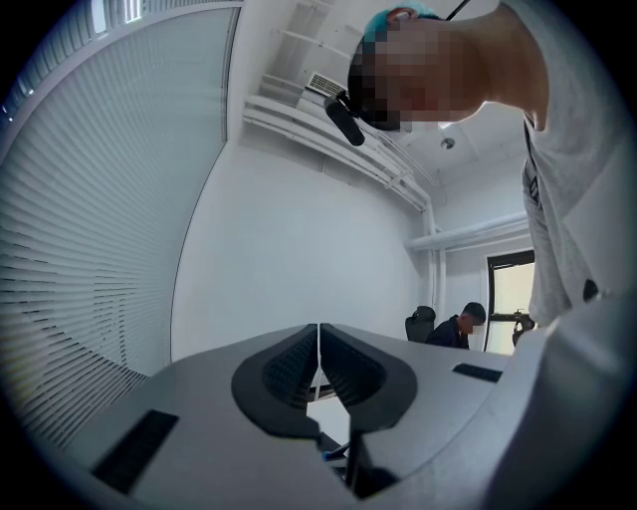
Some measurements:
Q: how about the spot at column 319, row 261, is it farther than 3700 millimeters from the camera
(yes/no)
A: No.
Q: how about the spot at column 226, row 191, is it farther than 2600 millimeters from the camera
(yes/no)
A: No.
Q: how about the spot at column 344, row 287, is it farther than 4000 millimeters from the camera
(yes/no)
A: No.
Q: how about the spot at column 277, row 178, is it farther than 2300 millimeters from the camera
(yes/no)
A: No.
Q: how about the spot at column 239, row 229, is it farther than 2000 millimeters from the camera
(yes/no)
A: No.
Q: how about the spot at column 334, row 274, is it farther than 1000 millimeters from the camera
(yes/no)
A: Yes.
